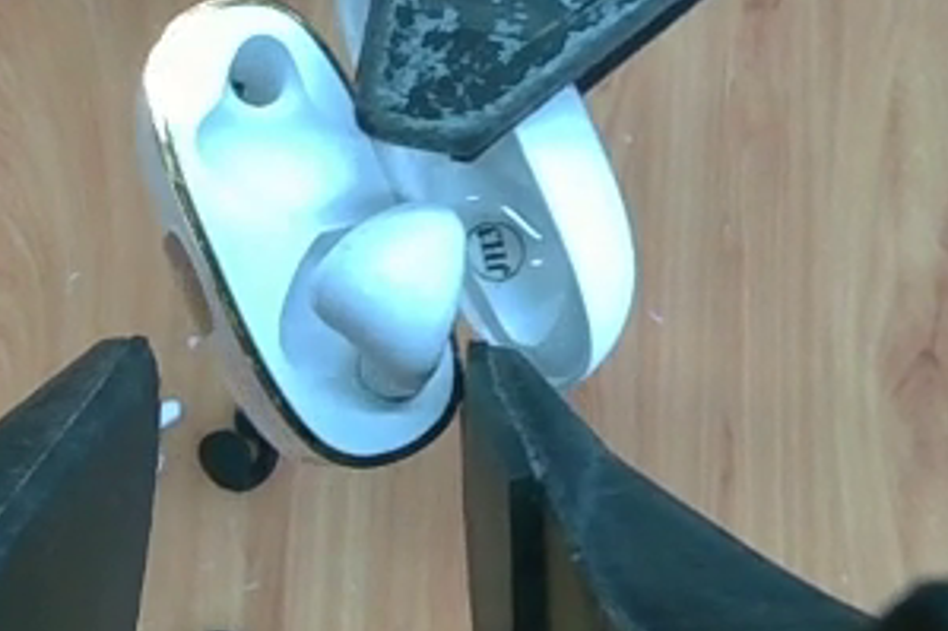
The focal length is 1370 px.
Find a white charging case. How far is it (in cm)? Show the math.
Location: (267, 169)
Opposite edges: (183, 279), (588, 113)
Apparent size = sqrt((588 - 183)^2 + (279 - 113)^2) = 438 px
Physical size: about 4.5 cm
Depth = focal length * physical size / apparent size = 1370 * 4.5 / 438 = 14.1 cm
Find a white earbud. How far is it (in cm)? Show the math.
Location: (388, 280)
Opposite edges: (359, 223), (445, 353)
Apparent size = sqrt((445 - 359)^2 + (353 - 223)^2) = 156 px
Physical size: about 1.5 cm
Depth = focal length * physical size / apparent size = 1370 * 1.5 / 156 = 13.2 cm
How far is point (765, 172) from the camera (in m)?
0.521
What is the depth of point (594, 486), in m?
0.100
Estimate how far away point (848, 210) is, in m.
0.538
